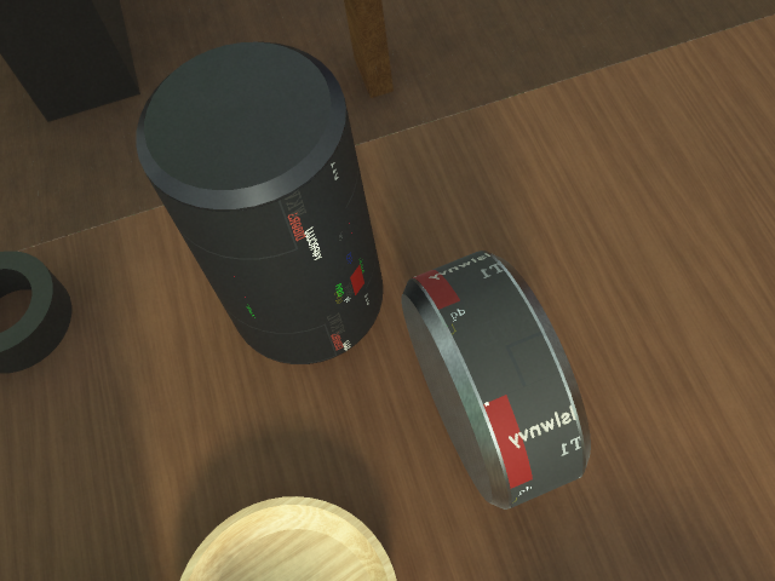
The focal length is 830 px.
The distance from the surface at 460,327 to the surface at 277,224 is 0.064 metres.
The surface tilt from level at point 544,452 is 60 degrees.
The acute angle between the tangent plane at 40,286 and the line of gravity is 90 degrees.
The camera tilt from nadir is 29 degrees.
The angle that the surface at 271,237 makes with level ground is 90 degrees.
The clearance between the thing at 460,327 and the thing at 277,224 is 0.019 metres.
